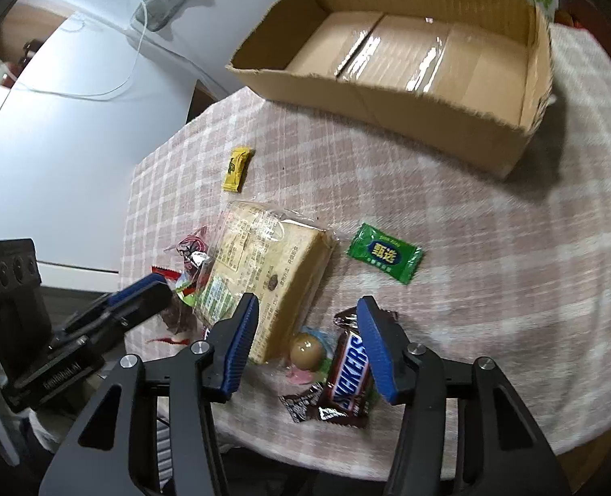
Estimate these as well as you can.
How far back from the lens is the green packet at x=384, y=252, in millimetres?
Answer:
155 mm.
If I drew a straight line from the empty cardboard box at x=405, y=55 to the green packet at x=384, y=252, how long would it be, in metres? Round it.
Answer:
0.18 m.
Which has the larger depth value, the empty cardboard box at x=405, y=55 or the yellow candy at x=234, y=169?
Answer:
The yellow candy.
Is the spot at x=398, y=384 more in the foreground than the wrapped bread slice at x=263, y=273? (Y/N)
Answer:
Y.
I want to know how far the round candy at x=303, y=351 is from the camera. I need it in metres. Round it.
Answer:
0.16 m.
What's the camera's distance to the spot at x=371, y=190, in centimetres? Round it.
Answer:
17 cm.
